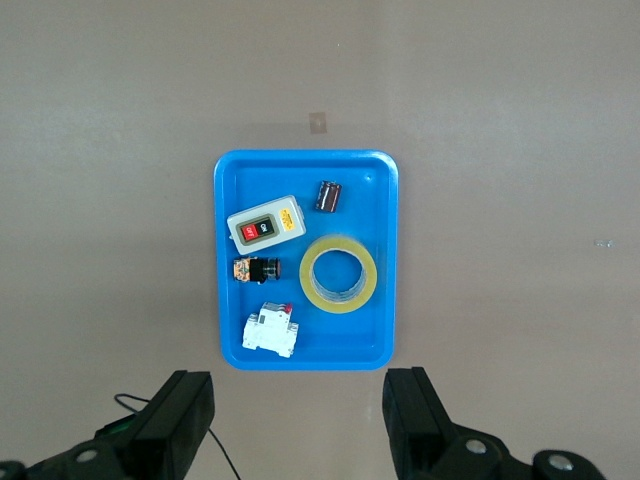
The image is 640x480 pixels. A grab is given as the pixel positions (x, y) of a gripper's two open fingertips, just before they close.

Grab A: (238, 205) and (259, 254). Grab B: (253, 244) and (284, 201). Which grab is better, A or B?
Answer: A

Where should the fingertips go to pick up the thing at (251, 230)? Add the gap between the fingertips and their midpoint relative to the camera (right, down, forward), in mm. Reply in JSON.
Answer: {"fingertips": [[259, 197], [278, 248]], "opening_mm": 79, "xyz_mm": [-79, -31, 566]}

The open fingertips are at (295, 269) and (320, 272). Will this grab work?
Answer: Yes

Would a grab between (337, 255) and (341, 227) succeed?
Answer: Yes

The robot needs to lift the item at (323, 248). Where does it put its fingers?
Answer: [[294, 278], [322, 274]]

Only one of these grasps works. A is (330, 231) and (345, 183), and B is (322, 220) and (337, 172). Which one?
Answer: B

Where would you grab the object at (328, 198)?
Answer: [[312, 192], [344, 200]]

